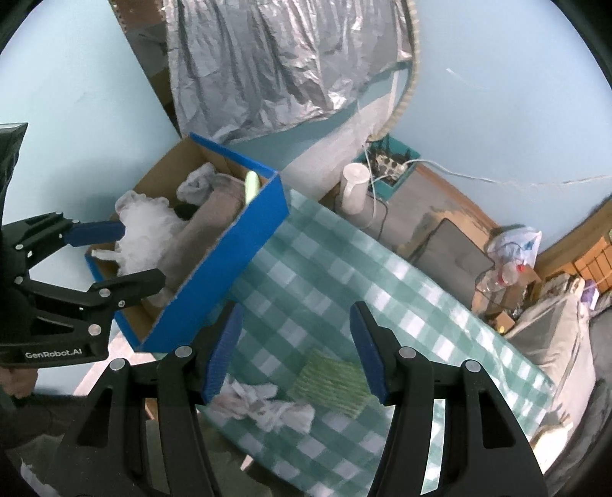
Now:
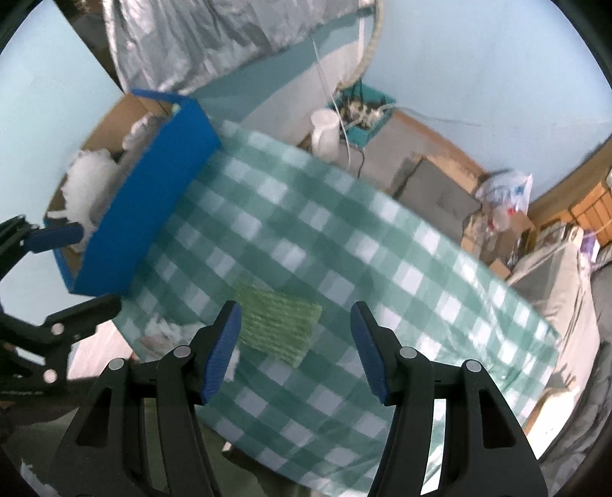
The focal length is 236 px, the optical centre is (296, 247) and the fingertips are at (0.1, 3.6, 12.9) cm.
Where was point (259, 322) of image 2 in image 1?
[329, 386]
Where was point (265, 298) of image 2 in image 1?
[336, 367]
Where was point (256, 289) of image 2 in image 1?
[328, 359]
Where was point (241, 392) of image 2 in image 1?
[303, 439]
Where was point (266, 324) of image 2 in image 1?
[335, 387]
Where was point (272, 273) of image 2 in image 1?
[340, 344]
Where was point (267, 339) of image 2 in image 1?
[335, 398]
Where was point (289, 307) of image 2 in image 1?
[356, 373]
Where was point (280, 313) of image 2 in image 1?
[348, 378]
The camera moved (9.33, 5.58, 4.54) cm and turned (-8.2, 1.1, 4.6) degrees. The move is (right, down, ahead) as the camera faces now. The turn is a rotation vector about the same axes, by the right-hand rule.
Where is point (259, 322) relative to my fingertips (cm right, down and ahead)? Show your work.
Same point in image 1: (329, 386)
Lens distortion: too large to triangulate
Depth ≈ 25.4 cm
Right of the camera ≈ -4.2 cm
Down from the camera ≈ 8.5 cm
Offset = (right, down, depth) − fingertips = (-4.2, 8.5, 25.4) − (0.1, 3.6, 12.9) = (-4.3, 4.9, 12.5) cm
If I closed now, would that point be between the fingertips? no
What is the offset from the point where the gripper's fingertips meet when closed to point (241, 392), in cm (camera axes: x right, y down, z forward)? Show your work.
Same point in image 1: (303, 439)
Lens distortion: too large to triangulate
Depth ≈ 24.5 cm
Right of the camera ≈ -6.8 cm
Down from the camera ≈ 17.9 cm
Offset = (right, down, depth) − fingertips = (-6.8, 17.9, 24.5) − (0.1, 3.6, 12.9) = (-6.9, 14.3, 11.6) cm
If I closed now, would that point be between the fingertips? no
